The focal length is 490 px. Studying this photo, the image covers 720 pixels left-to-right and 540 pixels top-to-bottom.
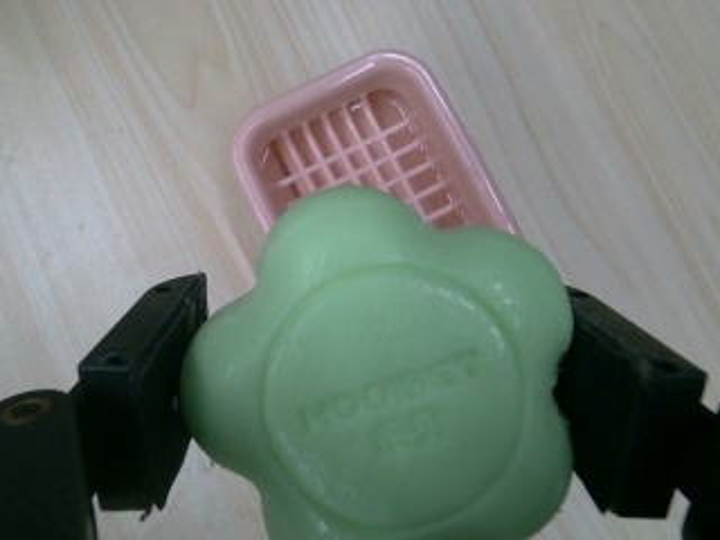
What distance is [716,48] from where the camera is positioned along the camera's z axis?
23.3 centimetres

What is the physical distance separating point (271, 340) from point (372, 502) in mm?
27

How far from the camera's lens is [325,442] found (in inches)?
2.69

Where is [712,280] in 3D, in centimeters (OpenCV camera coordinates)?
(15.2, 0.4, 22.6)

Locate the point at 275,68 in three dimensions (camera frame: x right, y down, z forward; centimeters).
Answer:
(-3.8, -9.1, 21.7)

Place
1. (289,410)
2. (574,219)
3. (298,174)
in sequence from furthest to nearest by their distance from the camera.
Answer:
(574,219) → (298,174) → (289,410)

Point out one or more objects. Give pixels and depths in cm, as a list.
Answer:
- green flower-shaped soap (379,390): 6.9 cm
- pink soap dish (367,154): 20.2 cm

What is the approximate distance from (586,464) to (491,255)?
3.6 cm

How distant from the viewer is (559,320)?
0.078m

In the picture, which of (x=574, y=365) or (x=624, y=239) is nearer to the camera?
(x=574, y=365)

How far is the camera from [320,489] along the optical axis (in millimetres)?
68

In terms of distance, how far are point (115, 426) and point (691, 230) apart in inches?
9.62

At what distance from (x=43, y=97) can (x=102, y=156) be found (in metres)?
0.039

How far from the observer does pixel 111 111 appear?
209 millimetres

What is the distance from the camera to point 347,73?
0.185 m

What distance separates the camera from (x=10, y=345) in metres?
0.198

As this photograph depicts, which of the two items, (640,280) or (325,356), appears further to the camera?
(640,280)

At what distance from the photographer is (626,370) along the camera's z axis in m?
0.070
